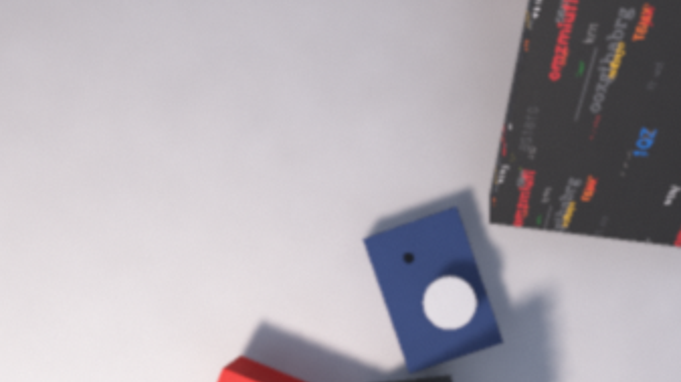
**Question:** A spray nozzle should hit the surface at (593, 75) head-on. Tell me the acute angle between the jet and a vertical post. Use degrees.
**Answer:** 39°

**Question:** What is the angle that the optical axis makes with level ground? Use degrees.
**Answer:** 81°

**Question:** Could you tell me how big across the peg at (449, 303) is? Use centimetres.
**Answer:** 3 centimetres

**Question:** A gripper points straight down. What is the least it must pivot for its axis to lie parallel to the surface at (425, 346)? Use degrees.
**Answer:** 90°

